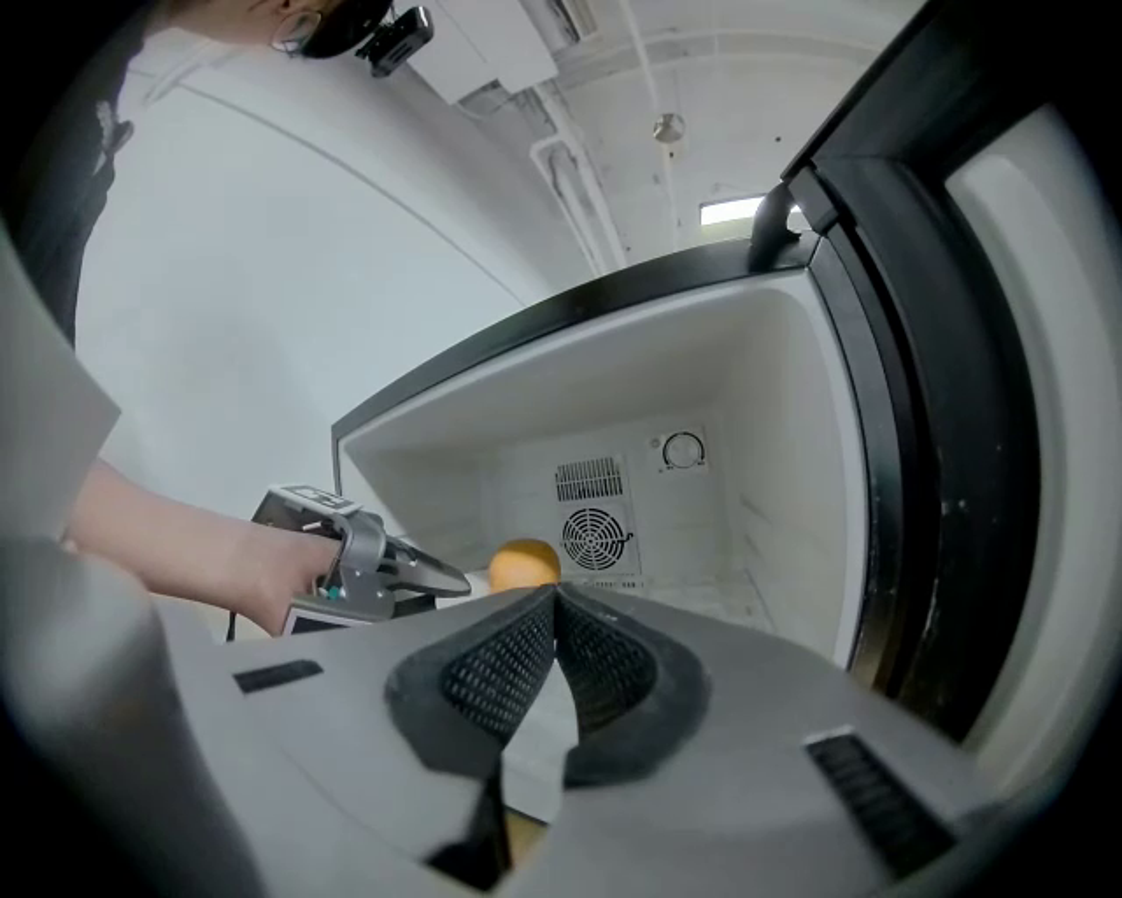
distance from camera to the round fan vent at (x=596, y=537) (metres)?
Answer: 0.312 metres.
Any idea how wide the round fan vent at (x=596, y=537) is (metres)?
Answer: Maybe 0.080 metres.
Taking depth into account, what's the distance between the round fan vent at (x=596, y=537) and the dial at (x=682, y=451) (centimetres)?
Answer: I get 14.3 centimetres.
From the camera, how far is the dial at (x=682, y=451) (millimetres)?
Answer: Roughly 269 millimetres.
